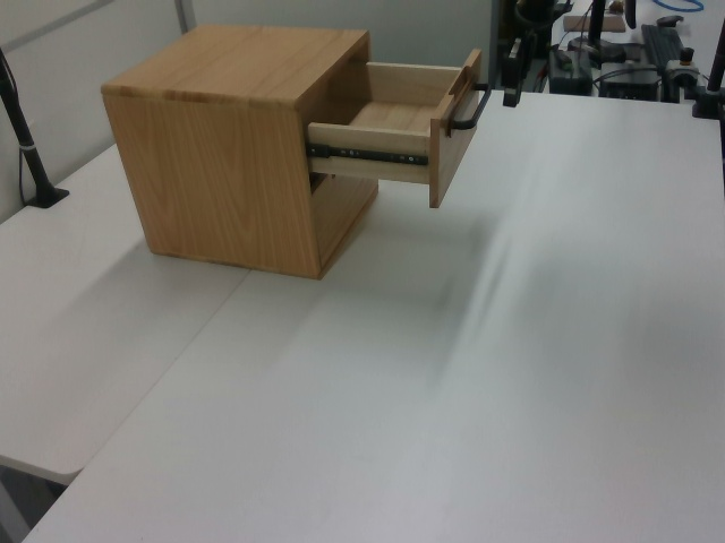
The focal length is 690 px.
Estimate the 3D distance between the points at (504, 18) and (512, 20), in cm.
1.6
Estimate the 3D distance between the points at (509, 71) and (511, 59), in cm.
2.5
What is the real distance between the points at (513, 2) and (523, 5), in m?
0.016
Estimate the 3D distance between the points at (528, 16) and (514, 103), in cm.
14.0
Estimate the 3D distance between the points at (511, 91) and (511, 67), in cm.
6.2
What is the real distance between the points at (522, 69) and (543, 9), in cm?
9.3
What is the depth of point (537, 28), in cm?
100.4
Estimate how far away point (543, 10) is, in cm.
99.0
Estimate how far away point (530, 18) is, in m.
0.993
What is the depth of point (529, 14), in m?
0.990
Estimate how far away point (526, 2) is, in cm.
99.6
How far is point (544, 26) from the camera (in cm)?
100.6
